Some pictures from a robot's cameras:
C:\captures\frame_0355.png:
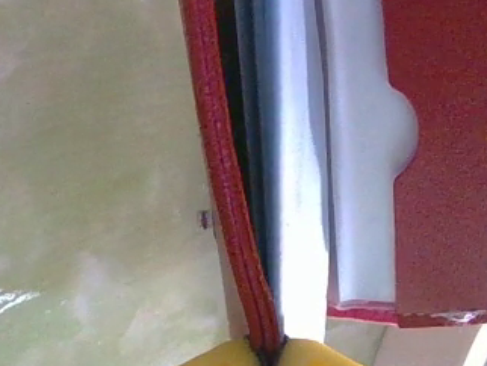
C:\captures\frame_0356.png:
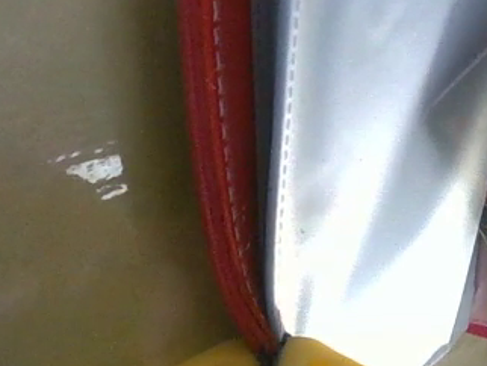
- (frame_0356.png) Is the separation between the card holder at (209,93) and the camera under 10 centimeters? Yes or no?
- yes
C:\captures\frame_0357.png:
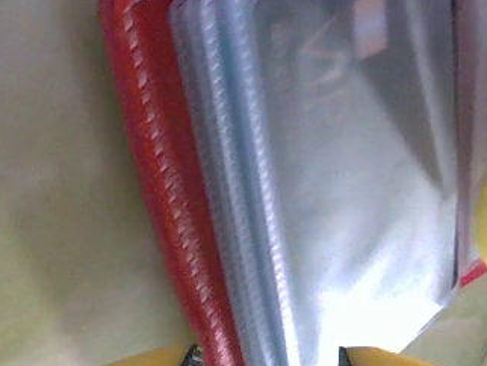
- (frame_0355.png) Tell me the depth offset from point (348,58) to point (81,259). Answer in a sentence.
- Point (81,259) is more remote from the camera than point (348,58) by 2.0 centimeters.
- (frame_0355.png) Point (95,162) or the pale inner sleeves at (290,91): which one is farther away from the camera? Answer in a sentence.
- Checking point (95,162) against the pale inner sleeves at (290,91), the farther from the camera turns out to be point (95,162).
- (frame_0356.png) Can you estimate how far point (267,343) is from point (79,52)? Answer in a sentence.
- The vector from point (79,52) to point (267,343) has a length of 4.8 centimeters.
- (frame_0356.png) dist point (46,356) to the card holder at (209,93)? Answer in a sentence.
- A string stretched from point (46,356) to the card holder at (209,93) would measure 3.9 centimeters.
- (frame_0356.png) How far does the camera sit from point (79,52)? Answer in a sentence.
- The estimated depth of point (79,52) from the camera is 6.8 centimeters.
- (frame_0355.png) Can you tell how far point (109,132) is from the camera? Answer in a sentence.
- Point (109,132) sits 14.7 centimeters from the camera.
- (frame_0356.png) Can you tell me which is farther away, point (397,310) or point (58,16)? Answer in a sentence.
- For point (397,310) versus point (58,16), the deeper object is point (397,310).
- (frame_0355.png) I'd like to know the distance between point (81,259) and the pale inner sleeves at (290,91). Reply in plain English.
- Straight-line distance, point (81,259) to the pale inner sleeves at (290,91): 8.2 centimeters.
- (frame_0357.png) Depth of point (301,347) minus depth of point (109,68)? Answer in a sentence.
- Behind point (109,68), at a greater camera distance, sits point (301,347), by 2.6 centimeters.
